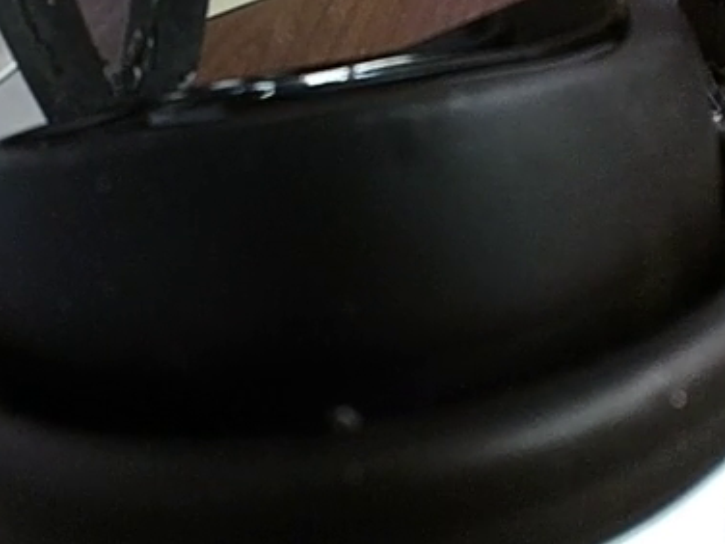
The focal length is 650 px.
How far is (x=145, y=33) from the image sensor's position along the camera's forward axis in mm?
94

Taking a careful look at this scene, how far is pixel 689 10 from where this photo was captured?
40.5 cm

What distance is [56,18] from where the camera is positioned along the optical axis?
78 millimetres

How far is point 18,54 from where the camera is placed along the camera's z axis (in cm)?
7.6

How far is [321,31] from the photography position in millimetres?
445

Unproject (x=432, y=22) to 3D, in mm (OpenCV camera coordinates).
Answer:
(52, -186, 459)

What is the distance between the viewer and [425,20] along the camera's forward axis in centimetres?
46.1

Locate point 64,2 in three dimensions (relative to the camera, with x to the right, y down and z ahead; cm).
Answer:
(-4.2, -3.6, 7.8)

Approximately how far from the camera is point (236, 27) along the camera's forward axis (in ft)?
1.465

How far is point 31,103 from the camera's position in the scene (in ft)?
0.890

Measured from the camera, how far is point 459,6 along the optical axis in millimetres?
473
